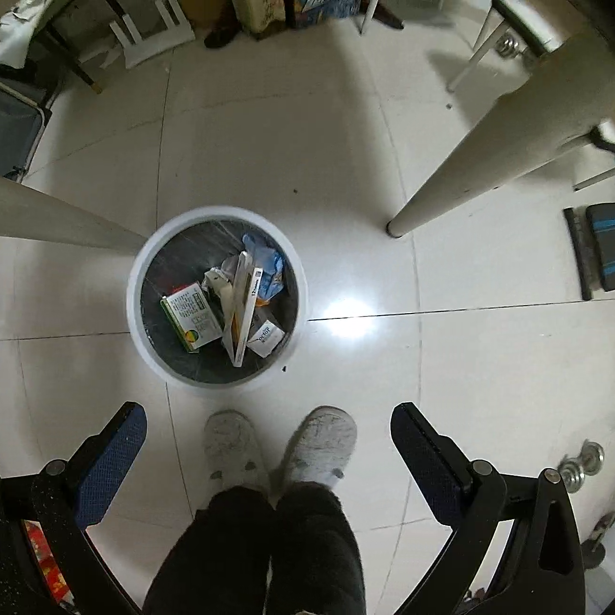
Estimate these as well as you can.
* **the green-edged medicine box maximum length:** 3.6 in
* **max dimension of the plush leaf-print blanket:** no plush leaf-print blanket visible
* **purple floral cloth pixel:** no purple floral cloth in this image
